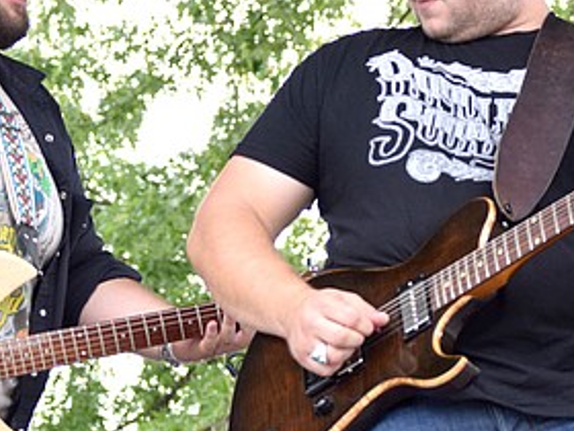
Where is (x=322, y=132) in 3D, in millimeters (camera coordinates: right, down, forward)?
(68, -157, 3887)

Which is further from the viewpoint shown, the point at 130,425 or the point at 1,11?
the point at 130,425

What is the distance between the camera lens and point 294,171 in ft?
12.8

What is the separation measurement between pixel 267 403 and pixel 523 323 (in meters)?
0.51

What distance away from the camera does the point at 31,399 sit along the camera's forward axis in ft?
14.0

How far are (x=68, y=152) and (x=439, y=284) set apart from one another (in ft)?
3.88

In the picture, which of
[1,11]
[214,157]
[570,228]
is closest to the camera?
[570,228]

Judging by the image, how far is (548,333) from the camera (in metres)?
3.59

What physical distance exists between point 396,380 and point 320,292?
24 cm

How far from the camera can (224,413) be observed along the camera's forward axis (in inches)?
403

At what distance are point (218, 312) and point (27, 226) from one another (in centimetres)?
44

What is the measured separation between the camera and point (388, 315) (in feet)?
11.8

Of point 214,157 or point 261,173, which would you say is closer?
point 261,173

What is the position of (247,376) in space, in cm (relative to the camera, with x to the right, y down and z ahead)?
(-8, 30, 386)

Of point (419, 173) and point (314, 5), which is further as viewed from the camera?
point (314, 5)

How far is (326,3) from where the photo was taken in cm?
1124

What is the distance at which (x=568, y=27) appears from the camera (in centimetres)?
388

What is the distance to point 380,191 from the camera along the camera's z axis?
376 cm

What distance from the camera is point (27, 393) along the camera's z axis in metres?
4.26

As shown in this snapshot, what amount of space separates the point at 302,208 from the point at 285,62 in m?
7.50

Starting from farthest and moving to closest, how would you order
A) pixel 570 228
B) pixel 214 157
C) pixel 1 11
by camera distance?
pixel 214 157
pixel 1 11
pixel 570 228

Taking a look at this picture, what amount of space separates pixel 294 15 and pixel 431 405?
774 cm

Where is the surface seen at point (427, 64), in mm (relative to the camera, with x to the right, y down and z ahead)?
(265, -285, 3872)
